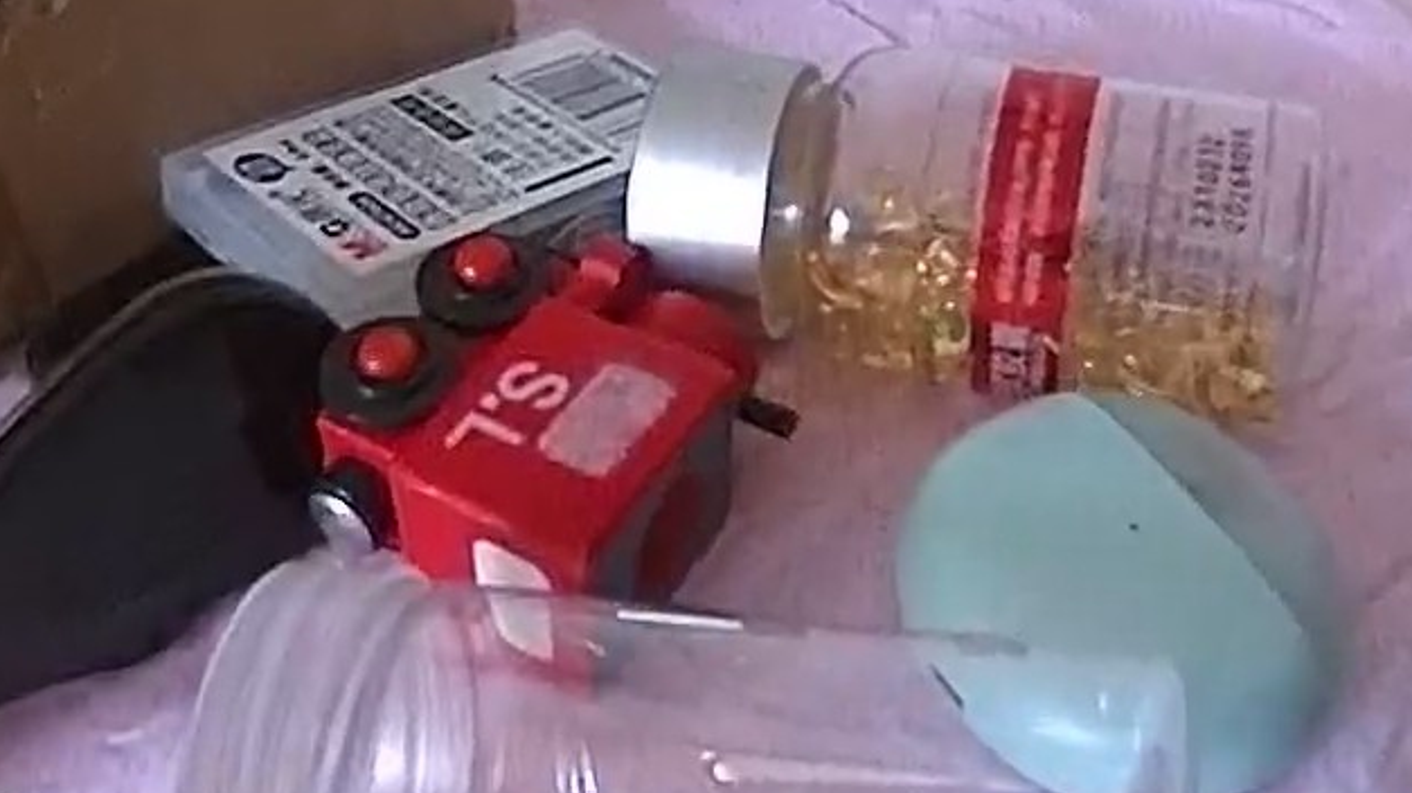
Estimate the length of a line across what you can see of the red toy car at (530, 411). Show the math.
Physical span ≈ 5.1 cm
Opposite edges: (322, 387), (729, 434)
Apparent span = √((729 - 322)² + (434 - 387)²) = 410 px
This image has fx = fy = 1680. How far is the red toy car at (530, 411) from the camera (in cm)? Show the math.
Depth = focal length × physical span / apparent span = 1680 × 5.1 / 410 = 20.9 cm
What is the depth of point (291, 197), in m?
0.245
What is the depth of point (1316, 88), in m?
0.277
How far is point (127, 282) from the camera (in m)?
0.260
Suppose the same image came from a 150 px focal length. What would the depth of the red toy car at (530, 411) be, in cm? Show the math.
Depth = focal length × physical span / apparent span = 150 × 5.1 / 410 = 1.9 cm
